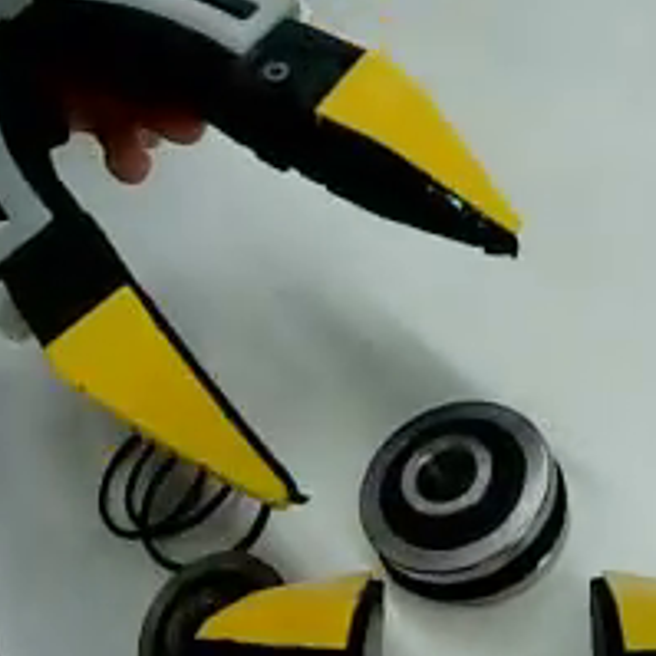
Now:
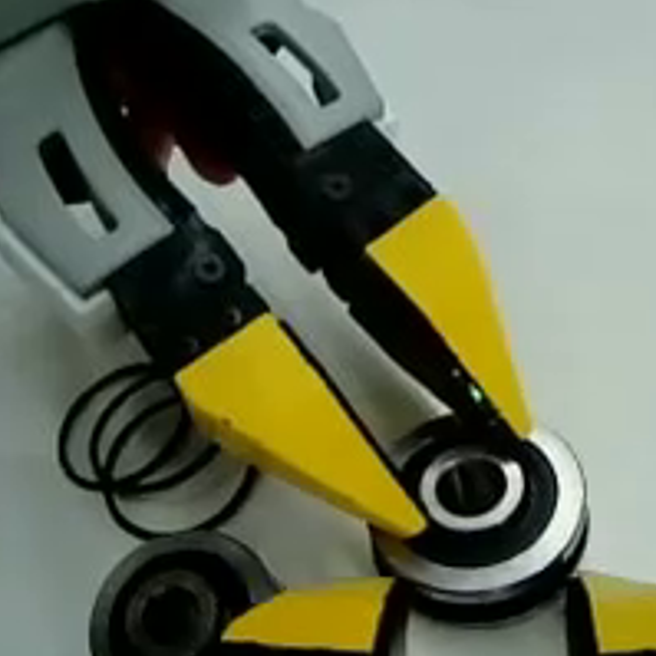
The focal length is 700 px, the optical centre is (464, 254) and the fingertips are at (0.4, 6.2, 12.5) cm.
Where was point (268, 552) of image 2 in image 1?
[283, 563]
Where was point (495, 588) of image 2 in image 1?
[470, 566]
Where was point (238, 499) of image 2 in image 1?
[260, 522]
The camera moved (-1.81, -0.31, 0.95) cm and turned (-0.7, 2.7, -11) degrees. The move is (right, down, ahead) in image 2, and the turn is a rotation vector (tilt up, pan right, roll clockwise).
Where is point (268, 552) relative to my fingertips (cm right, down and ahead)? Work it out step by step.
Match in image 1: (283, 563)
Lens distortion: too large to triangulate
Depth ≈ 13.8 cm
Right of the camera ≈ -4.2 cm
Down from the camera ≈ 6.5 cm
Offset = (right, down, depth) − fingertips = (-4.2, 6.5, 13.8) − (0.4, 6.2, 12.5) = (-4.6, 0.3, 1.3) cm
Is that point where the fingertips would close? maybe
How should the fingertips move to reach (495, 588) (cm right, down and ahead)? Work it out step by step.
Match in image 1: (470, 566)
Lens distortion: significant, but it mostly cancels in the depth
Corrected for the turn = (470, 566) rotated by (0.7, -2.7, 11) degrees = (379, 549)
Disparity in x = 379 − 495 = -116 px
Pixels from centre = 379 − 464 = -85 px
Depth = (focal length × move right − pixels from centre × move ahead) ÷ disparity = (700 × (-1.81) − (-85) × 0.95) ÷ (-116) = (-1267 − (-80.75)) ÷ (-116) = -1186.25 ÷ (-116) = 10.2 cm
Right of the camera ≈ 0.5 cm
Down from the camera ≈ 5.3 cm
Offset = (right, down, depth) − fingertips = (0.5, 5.3, 10.2) − (0.4, 6.2, 12.5) = (0.1, -0.9, -2.3) cm
Is that point where the fingertips would close? yes
